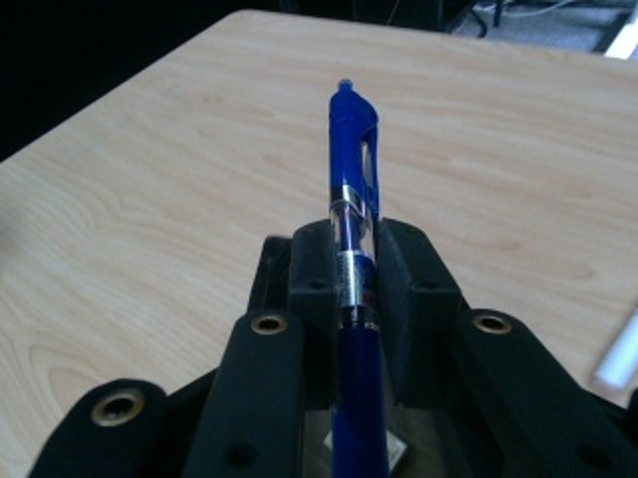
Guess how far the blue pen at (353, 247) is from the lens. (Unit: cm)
Approximately 10 centimetres.
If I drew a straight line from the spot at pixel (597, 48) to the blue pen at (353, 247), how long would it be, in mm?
Somewhere around 1720 millimetres.
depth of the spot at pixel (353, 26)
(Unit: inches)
About 20 inches from the camera.
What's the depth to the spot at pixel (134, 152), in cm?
42 centimetres or so.
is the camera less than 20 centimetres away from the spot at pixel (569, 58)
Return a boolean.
false
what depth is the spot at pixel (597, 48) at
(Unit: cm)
142 centimetres from the camera.
